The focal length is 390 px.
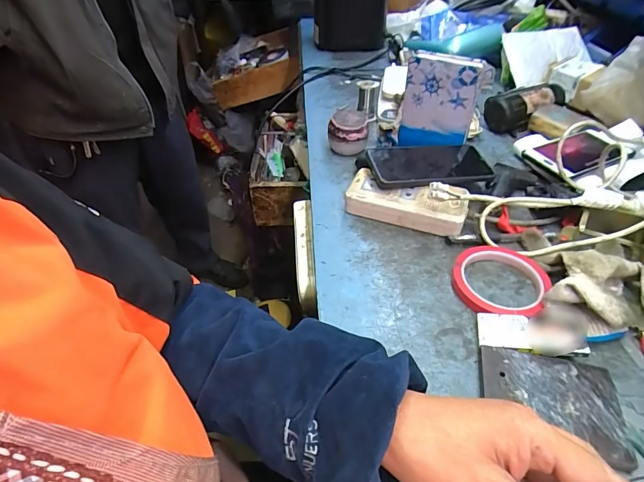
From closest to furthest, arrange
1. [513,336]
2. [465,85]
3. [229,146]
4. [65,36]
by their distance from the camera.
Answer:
1. [513,336]
2. [465,85]
3. [65,36]
4. [229,146]

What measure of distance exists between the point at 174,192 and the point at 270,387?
955 millimetres

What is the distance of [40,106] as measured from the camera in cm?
73.5

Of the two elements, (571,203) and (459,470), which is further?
(571,203)

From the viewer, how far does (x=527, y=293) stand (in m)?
0.412

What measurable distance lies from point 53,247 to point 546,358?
373 millimetres

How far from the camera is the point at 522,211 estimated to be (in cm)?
49.7

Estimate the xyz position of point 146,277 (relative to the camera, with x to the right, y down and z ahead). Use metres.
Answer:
(-0.126, 0.026, 0.279)

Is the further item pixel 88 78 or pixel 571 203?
pixel 88 78

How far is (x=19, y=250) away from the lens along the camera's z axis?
170 millimetres

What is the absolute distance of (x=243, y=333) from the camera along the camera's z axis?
30.5 centimetres

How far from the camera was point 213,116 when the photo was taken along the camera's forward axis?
201.8 cm

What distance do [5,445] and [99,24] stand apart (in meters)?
0.750

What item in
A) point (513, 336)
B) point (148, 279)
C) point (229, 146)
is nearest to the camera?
point (148, 279)

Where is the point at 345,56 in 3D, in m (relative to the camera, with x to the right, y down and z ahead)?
(0.058, -0.455, 0.957)

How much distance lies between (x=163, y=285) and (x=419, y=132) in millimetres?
443

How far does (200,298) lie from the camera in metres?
0.339

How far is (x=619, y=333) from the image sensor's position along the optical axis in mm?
358

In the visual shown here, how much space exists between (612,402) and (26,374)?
392mm

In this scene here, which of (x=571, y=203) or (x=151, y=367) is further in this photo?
(x=571, y=203)

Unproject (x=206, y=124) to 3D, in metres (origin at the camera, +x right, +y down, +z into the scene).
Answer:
(-0.611, -0.617, 2.057)

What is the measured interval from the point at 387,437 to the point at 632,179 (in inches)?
19.58

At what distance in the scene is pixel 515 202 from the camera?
463 millimetres
